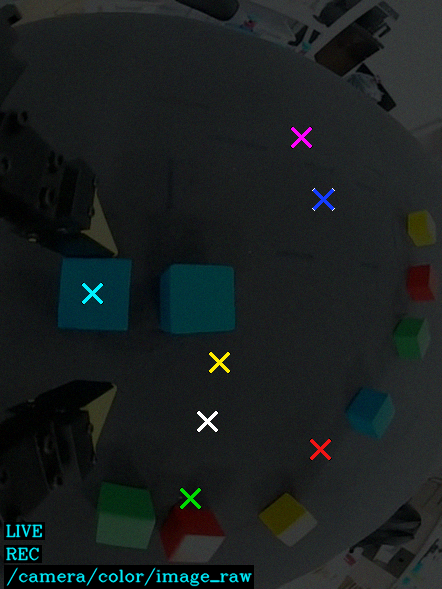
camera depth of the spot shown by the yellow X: 5.8 in
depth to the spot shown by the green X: 5.1 in
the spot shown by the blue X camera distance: 7.5 in
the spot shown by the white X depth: 5.5 in
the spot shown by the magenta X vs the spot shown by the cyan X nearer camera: the spot shown by the cyan X
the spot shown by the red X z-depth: 6.8 in
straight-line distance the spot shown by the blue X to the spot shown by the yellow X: 6.0 in
